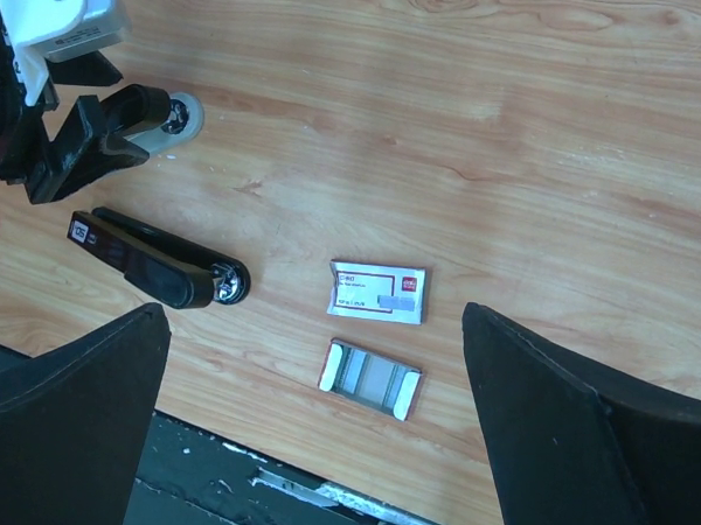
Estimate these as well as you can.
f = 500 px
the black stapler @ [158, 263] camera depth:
33 centimetres
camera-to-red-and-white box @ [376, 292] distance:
36 centimetres
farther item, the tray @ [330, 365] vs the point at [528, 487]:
the tray @ [330, 365]
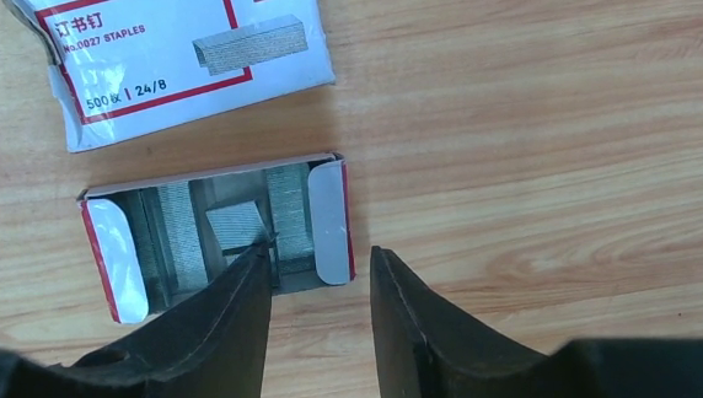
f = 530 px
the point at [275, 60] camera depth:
13 centimetres
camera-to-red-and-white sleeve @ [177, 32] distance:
12 centimetres
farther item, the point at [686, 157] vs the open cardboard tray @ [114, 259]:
the point at [686, 157]
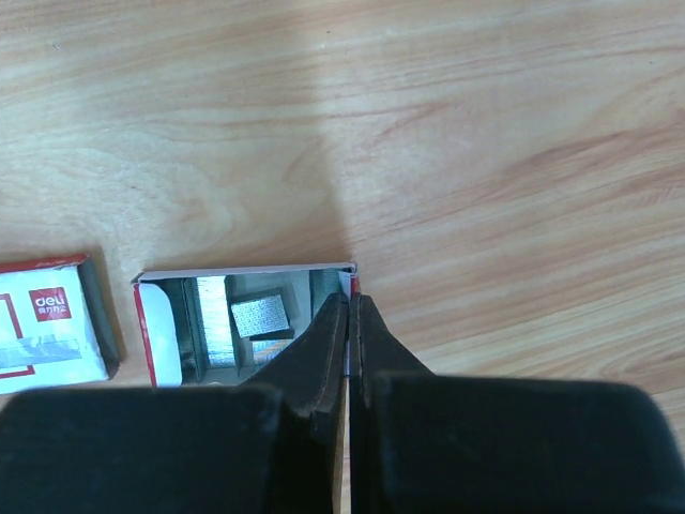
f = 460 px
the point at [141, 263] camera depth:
15 centimetres
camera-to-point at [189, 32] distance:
13 centimetres
